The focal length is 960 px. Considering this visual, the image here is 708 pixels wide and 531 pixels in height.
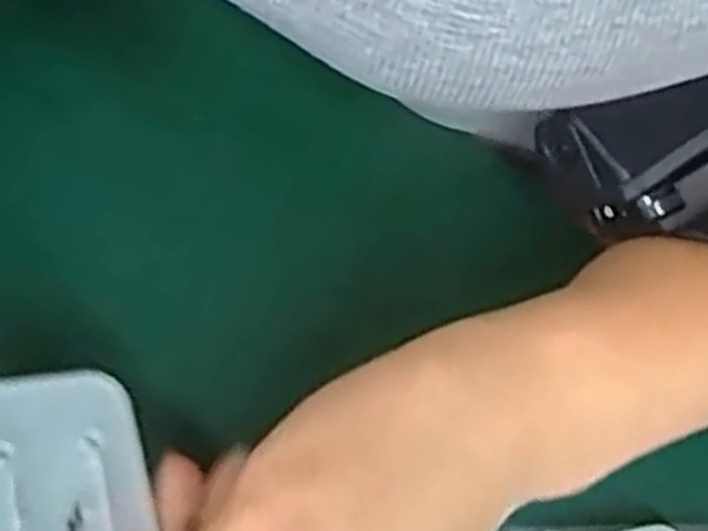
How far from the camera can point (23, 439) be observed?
9.43 inches

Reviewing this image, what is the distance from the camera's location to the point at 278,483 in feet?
0.69

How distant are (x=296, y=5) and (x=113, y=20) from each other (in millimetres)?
124

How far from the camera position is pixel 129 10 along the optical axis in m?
0.32

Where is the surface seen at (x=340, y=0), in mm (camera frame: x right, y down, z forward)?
(-3, -59, 208)

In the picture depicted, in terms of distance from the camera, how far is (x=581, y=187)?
31.7 cm

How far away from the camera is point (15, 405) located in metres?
0.24

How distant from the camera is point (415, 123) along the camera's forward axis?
13.10 inches

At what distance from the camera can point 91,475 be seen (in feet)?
0.79

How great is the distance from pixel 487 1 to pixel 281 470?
10.8 centimetres

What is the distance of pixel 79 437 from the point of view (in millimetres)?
245

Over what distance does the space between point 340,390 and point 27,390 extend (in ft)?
0.27

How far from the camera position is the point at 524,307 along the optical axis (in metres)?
0.24

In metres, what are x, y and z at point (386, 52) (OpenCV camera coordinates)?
(0.007, -0.049, 0.215)

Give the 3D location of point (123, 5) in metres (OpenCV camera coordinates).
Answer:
(-0.077, -0.087, 0.316)
